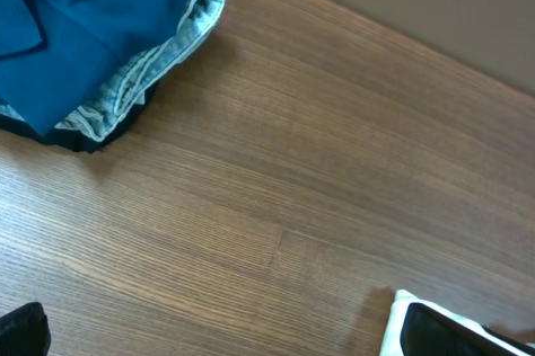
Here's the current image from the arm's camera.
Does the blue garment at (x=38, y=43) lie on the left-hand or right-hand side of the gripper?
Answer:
My answer: left.
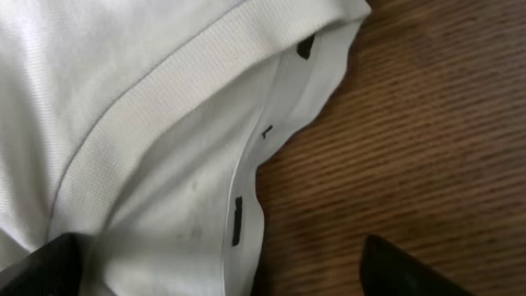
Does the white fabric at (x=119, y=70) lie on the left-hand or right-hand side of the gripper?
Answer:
My answer: left.
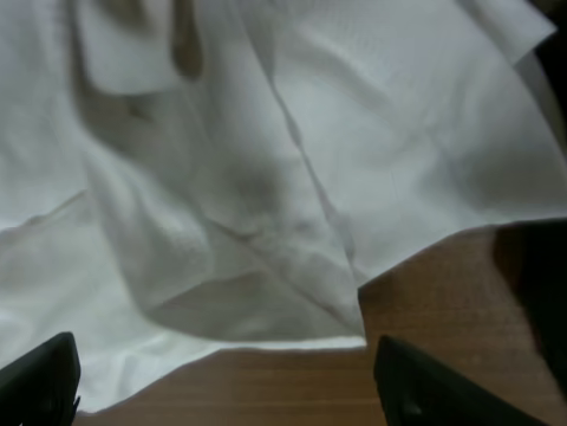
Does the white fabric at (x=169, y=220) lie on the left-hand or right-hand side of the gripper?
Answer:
My answer: left.
